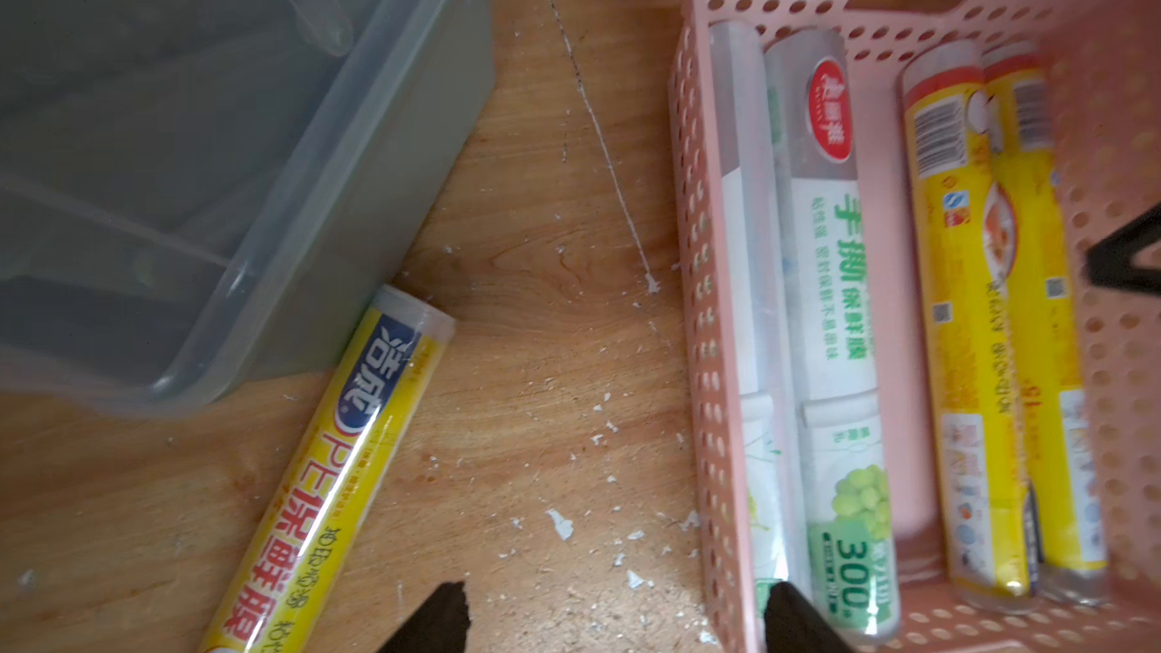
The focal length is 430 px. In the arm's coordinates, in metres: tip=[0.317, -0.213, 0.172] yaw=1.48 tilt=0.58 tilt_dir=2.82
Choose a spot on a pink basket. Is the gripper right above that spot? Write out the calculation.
Pink basket: pixel (1110, 144)
Spot straight below the gripper: (566, 483)
Gap right in the image ≈ 0.298 m
Gap up in the image ≈ 0.175 m
Image right, in the arm's axes = (cos(yaw), sin(yaw)) = (cos(1.48), sin(1.48)) = (0.091, 0.996)
Image up, in the arm's axes = (-sin(yaw), cos(yaw)) = (-0.996, 0.091)
Move = gap right × image right + gap up × image up = 0.298 × (0.091, 0.996) + 0.175 × (-0.996, 0.091) = (-0.147, 0.313) m
New position = tip + move = (0.317, -0.213) + (-0.147, 0.313) = (0.170, 0.100) m
Distance to move = √((-0.147)² + 0.313²) = 0.346 m
Lined up (within 0.02 m)? 0.346 ≥ 0.02, so no
